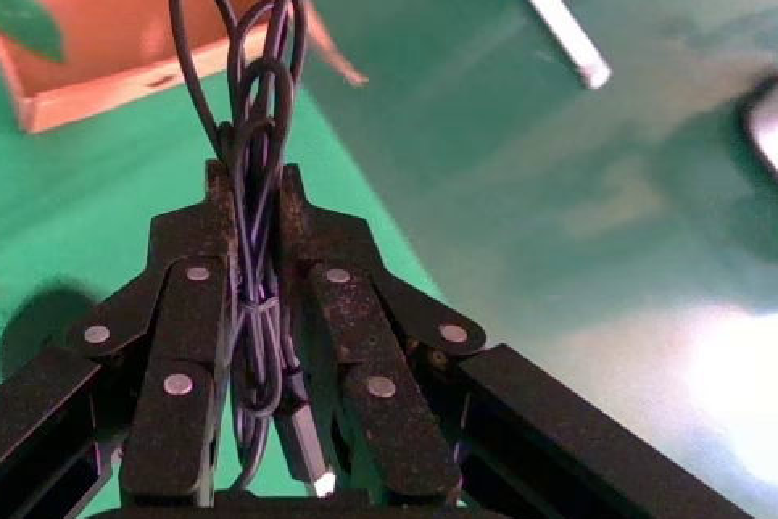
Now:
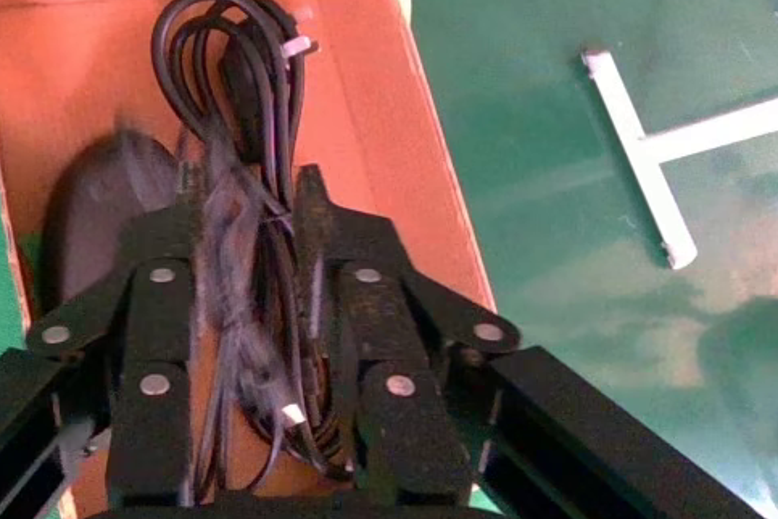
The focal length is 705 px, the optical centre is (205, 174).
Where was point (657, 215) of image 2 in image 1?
[567, 43]
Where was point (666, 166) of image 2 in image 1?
[567, 0]
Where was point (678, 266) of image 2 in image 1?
[595, 85]
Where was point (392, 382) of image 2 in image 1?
on the gripper
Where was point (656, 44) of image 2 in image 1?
out of view
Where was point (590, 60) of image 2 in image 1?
out of view
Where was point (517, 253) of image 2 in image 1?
[445, 96]
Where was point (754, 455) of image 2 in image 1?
[695, 232]
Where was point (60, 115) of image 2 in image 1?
out of view
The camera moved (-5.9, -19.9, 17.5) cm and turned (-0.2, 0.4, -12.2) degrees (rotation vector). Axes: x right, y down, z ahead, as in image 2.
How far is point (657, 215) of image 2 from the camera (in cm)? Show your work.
Match in image 1: (567, 43)
Lens distortion: small
Without the rotation = (567, 43) rotated by (0.2, -0.4, 12.2) degrees = (581, 120)
Shift in y = 120 - 215 = -95 px
Pixels from centre = 120 - 174 = -54 px
Depth = (focal length * move down - pixels from centre * move ahead) / shift = (705 * (-19.9) - (-54) * 17.5) / (-95) = (-14029.5 - (-945)) / (-95) = -13084.5 / (-95) = 137.7 cm
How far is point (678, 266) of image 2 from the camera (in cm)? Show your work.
Match in image 1: (595, 85)
Lens distortion: small
Without the rotation = (595, 85) rotated by (0.2, -0.4, 12.2) degrees = (599, 166)
Shift in y = 166 - 266 = -100 px
Pixels from centre = 166 - 174 = -8 px
Depth = (focal length * move down - pixels from centre * move ahead) / shift = (705 * (-19.9) - (-8) * 17.5) / (-100) = (-14029.5 - (-140)) / (-100) = -13889.5 / (-100) = 138.9 cm
